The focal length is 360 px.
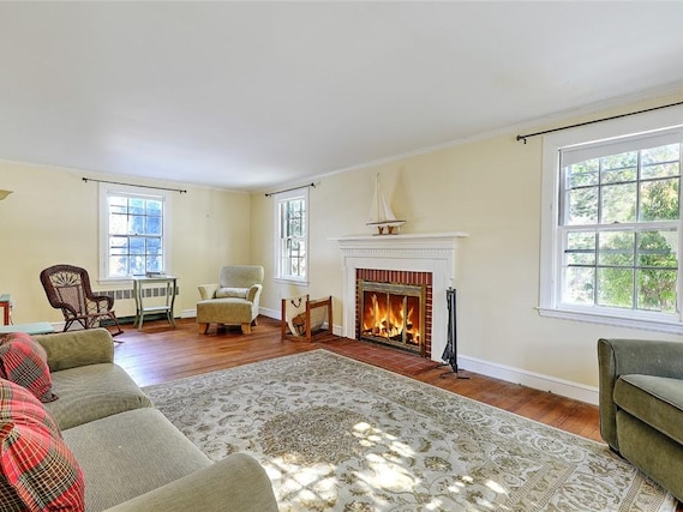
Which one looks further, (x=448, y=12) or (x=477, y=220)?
(x=477, y=220)

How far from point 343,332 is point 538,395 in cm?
252

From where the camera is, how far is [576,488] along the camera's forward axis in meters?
1.75

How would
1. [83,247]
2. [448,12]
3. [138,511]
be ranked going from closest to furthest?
1. [138,511]
2. [448,12]
3. [83,247]

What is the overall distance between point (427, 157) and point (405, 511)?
10.8 ft

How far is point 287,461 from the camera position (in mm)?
1974

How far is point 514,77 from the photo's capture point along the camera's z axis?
93.0 inches

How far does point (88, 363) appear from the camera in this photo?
7.41ft

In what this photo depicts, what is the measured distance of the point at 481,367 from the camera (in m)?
3.46

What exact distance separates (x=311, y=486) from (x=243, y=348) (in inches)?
107

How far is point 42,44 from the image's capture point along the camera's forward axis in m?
2.06

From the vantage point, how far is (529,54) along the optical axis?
6.85ft

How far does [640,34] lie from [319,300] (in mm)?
4075

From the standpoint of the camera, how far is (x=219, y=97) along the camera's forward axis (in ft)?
8.88

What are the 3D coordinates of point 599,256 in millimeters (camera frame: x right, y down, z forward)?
(2050, 0, 2842)

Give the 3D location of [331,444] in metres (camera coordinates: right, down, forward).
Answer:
(-0.05, 1.11, 2.15)

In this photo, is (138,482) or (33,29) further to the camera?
(33,29)

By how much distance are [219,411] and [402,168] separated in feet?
10.2

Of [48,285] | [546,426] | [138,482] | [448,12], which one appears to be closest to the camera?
[138,482]

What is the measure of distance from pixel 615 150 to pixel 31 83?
4.22 metres

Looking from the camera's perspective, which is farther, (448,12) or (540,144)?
(540,144)

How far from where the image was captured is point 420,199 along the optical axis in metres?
4.05

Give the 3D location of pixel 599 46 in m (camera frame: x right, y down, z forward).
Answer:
(1.44, -1.17, 2.00)
